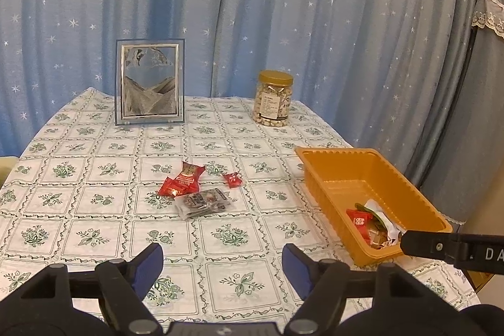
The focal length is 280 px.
<question>Ranking the objects by how close they appear to the image's bottom edge, closest first, does the jar rank above the small red packet at pixel 233,180?</question>
<answer>No</answer>
<question>If the camera pans left, does the orange tray at pixel 341,179 leave the frame later or earlier than whatever is at the centre right now?</question>
<answer>Earlier</answer>
